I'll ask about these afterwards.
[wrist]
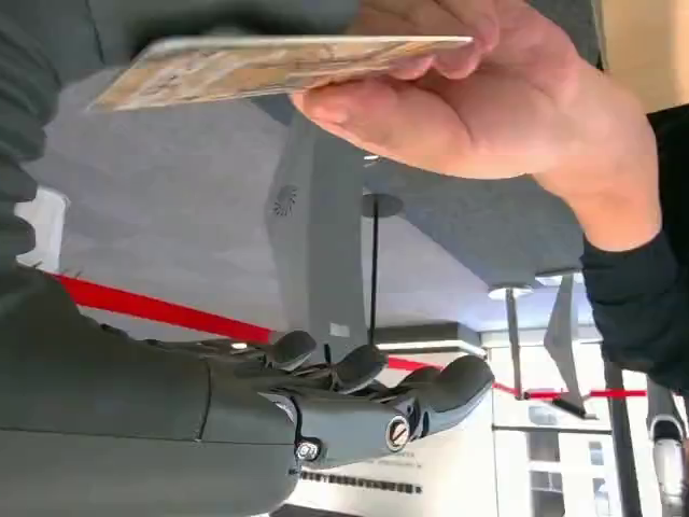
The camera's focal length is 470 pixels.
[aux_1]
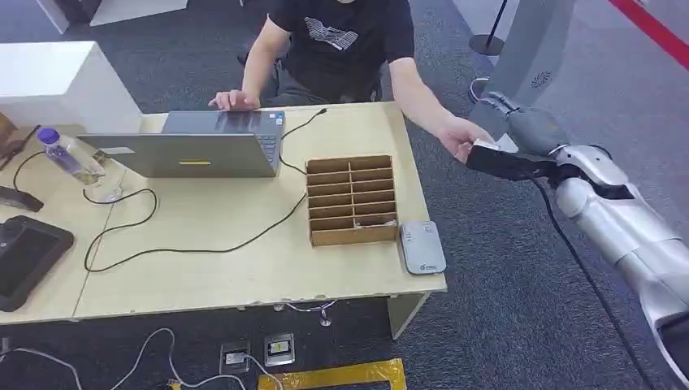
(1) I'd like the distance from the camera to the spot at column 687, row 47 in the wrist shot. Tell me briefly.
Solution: Depth: 0.39m.
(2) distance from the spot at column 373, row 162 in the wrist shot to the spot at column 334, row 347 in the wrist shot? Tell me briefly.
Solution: Roughly 1.22m in a straight line.
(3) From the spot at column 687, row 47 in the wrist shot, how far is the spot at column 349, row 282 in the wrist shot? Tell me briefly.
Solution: Around 0.92m.
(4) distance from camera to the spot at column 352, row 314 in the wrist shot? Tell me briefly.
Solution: About 1.20m.
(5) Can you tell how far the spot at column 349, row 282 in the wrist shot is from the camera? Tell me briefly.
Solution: Looks like 1.23m.
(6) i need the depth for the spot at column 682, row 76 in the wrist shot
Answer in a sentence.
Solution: It's about 0.42m away.
